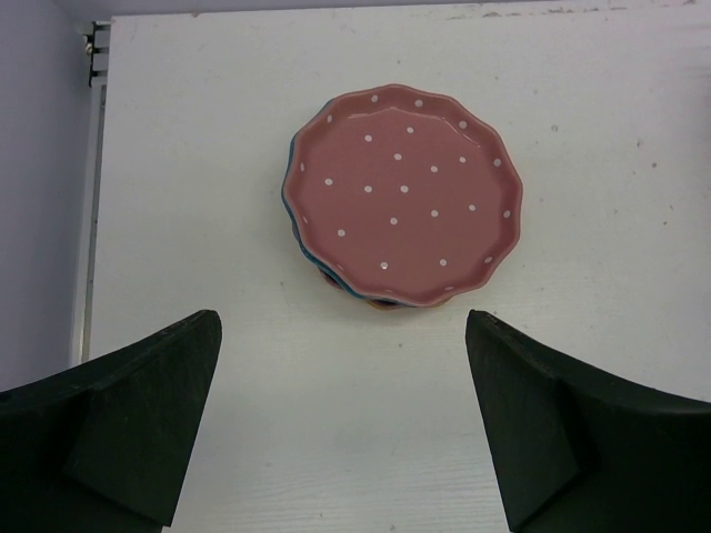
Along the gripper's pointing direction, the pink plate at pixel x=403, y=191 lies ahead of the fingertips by 197 mm.
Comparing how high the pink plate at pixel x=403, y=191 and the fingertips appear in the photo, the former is higher.
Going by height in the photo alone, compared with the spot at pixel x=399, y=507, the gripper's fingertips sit higher.
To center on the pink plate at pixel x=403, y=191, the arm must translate right.
